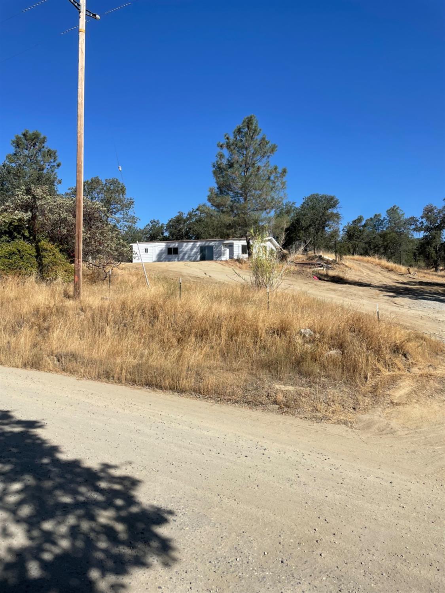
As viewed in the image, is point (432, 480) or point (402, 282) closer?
point (432, 480)

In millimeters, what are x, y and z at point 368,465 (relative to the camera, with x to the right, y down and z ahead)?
(1365, 1582, 3625)

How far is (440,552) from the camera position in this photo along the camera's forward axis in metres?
2.49

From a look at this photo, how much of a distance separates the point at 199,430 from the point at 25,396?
265cm

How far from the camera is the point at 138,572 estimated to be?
7.29 feet

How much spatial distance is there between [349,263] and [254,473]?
29.8 metres

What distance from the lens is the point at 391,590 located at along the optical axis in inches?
85.5

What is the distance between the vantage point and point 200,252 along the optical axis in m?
43.6

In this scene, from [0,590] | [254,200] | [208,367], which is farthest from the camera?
[254,200]

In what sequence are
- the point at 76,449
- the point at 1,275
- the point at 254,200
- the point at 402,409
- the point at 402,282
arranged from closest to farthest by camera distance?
1. the point at 76,449
2. the point at 402,409
3. the point at 1,275
4. the point at 402,282
5. the point at 254,200

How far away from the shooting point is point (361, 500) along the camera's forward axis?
9.97 ft

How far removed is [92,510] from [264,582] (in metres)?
1.29

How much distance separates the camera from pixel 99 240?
1802 cm

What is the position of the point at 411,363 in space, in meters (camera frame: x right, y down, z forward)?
(3.14, 1.11, 6.42)

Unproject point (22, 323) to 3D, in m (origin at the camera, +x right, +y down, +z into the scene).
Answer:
(-4.57, 0.61, 8.82)

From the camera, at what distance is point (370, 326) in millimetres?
7078

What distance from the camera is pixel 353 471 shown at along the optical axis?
348 cm

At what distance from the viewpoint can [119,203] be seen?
41562mm

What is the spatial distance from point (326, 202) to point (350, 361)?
149 feet

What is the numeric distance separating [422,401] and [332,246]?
4337 centimetres

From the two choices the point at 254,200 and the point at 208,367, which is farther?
the point at 254,200

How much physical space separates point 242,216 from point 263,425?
29.5m

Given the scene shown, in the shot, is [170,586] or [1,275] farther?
[1,275]
